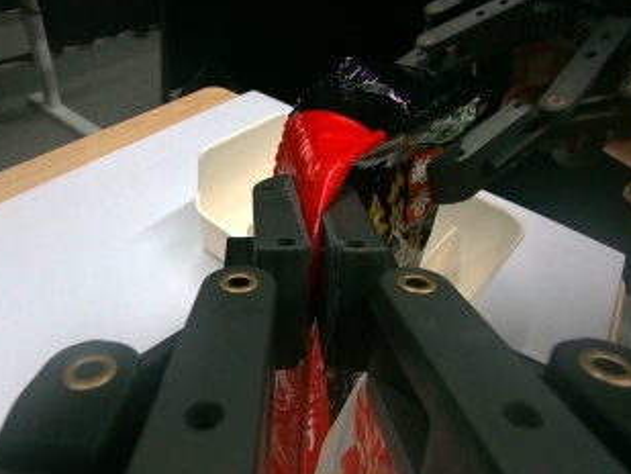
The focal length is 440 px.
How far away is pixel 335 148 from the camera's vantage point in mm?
110

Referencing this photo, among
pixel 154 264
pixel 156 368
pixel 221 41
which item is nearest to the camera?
pixel 156 368

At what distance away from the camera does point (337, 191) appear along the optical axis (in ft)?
0.343

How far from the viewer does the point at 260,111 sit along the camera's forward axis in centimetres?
62.1

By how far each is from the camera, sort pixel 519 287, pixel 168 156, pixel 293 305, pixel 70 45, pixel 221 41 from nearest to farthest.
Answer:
pixel 293 305 → pixel 519 287 → pixel 168 156 → pixel 221 41 → pixel 70 45

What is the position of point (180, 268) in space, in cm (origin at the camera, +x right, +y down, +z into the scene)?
(-11.8, 2.8, 37.8)

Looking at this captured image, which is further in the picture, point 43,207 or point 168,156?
point 168,156

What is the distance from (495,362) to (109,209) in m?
0.425

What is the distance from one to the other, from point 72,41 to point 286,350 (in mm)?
2619

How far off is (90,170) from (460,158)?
1.384 ft

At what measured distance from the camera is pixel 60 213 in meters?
0.402

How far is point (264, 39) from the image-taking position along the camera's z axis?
1355 millimetres

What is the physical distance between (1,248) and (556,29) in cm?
41.8

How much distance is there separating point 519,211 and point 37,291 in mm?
499

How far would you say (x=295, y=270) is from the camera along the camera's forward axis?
83mm

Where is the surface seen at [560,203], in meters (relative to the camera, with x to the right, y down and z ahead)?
(0.473, -0.066, 0.909)

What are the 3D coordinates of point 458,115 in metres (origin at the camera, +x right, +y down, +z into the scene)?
(0.046, -0.039, 0.148)

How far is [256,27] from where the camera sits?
1350 mm

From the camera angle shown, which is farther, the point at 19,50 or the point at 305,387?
the point at 19,50

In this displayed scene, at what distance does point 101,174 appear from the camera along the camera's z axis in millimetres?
456

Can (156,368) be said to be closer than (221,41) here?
Yes

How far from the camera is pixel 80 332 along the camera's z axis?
31.4 cm

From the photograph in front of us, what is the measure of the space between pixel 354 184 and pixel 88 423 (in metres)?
0.087
